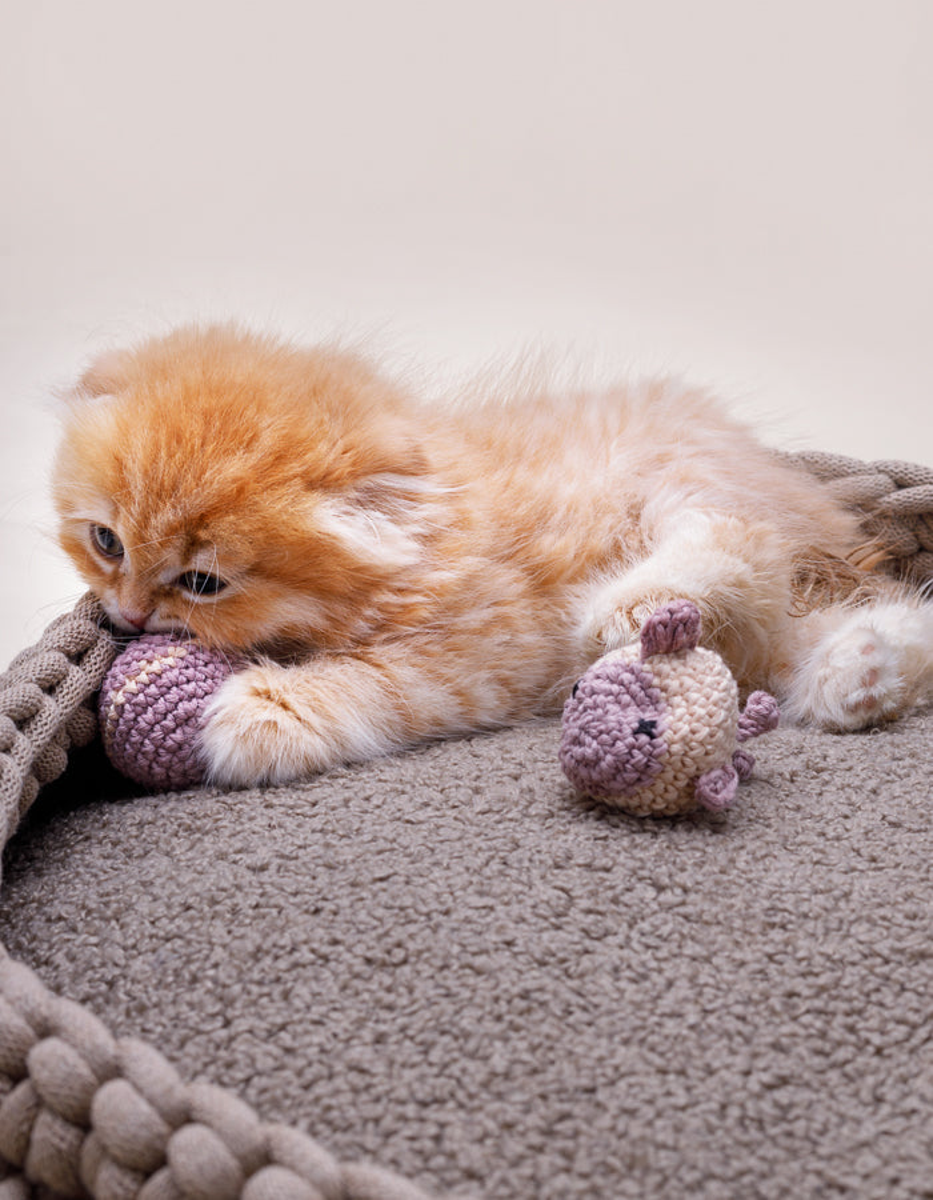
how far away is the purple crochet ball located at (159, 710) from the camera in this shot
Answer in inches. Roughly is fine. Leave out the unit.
16
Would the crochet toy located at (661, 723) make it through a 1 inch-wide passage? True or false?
False
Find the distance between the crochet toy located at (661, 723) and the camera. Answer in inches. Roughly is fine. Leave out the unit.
15
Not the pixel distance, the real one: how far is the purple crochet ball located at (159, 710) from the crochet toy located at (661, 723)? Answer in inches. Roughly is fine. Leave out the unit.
5
